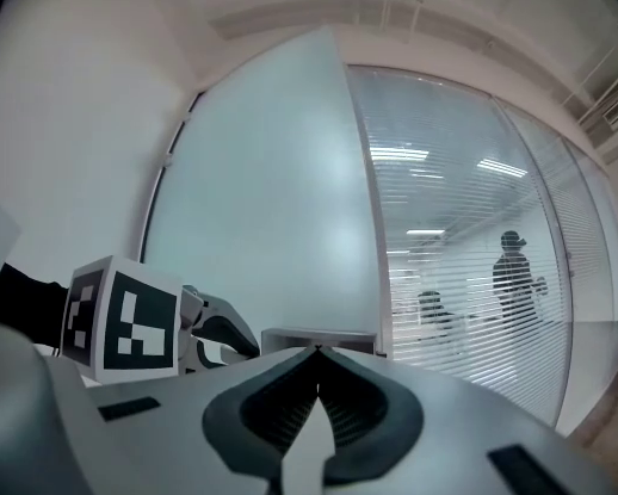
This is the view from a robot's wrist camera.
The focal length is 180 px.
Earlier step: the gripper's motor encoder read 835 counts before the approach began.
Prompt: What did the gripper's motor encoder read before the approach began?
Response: It read 835 counts.

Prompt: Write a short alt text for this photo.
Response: Gripper's view of frosted panel and glass office wall

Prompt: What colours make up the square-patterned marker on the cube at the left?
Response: The marker is black and white.

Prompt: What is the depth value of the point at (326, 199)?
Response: about 598 mm

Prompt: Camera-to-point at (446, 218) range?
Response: about 523 mm

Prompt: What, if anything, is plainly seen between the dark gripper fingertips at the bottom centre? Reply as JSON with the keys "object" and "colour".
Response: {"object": "thin pointed piece", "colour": "white"}

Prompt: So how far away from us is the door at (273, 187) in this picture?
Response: about 632 mm

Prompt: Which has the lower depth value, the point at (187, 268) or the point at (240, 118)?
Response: the point at (187, 268)

